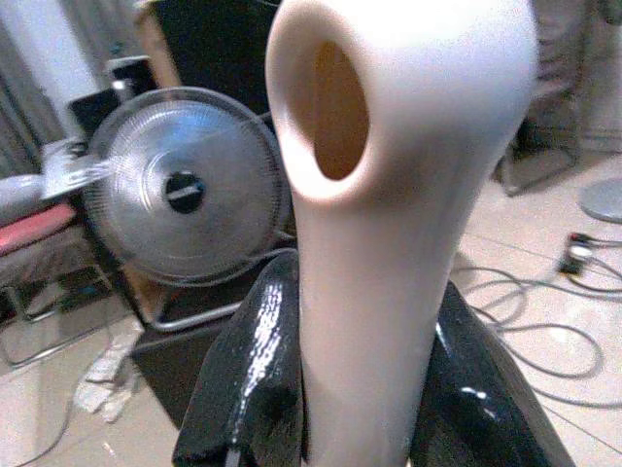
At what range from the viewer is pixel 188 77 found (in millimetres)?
1032

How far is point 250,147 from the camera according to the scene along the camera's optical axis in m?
0.935

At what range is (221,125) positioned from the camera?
92.2cm

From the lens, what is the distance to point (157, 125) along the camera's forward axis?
918mm

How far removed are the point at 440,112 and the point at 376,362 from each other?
0.035 meters

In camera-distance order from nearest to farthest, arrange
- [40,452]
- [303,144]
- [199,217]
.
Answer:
[303,144] → [199,217] → [40,452]

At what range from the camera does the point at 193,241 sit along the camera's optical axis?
931 mm

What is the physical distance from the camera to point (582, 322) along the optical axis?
1.082 meters

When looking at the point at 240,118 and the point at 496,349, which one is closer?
the point at 496,349

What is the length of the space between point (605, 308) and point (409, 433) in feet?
4.342

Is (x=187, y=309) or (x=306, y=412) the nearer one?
(x=306, y=412)

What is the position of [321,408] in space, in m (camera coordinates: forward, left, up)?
(0.063, -0.001, -0.028)

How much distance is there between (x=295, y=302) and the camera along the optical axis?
67 millimetres

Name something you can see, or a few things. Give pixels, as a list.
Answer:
- broom [388, 196]

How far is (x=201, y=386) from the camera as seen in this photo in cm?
6.0

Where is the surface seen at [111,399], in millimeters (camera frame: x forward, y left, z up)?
(1277, 652, -538)

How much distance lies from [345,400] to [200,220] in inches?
35.21

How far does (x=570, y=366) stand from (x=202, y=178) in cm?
100.9
